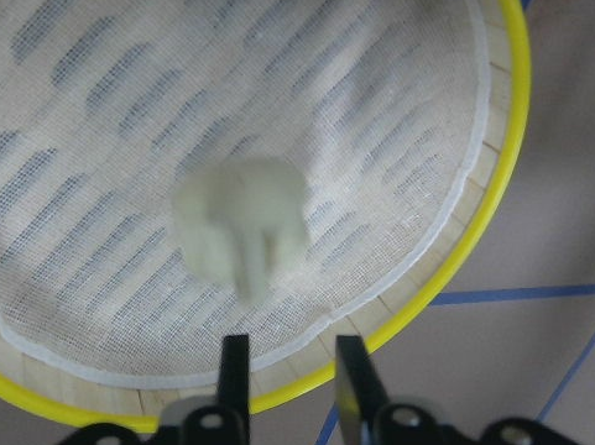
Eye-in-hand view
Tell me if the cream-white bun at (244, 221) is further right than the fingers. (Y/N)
N
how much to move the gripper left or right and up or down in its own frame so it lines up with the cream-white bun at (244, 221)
Move the gripper 0.014 m left and 0.030 m up.
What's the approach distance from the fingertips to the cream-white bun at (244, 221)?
0.063 m in the pointing direction.
